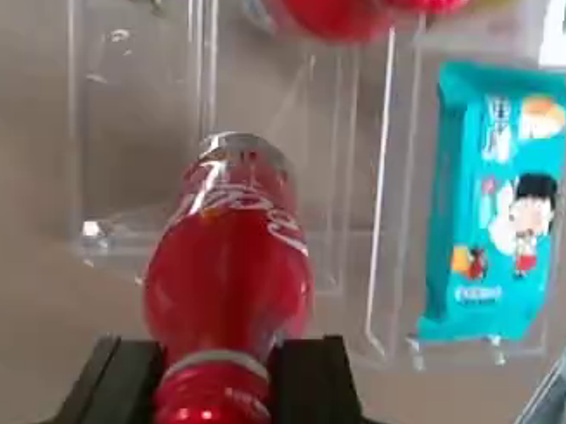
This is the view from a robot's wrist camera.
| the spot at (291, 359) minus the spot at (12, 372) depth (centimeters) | -31 |
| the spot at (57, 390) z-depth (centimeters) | 46 |
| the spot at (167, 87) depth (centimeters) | 42 |
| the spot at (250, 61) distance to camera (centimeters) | 42 |
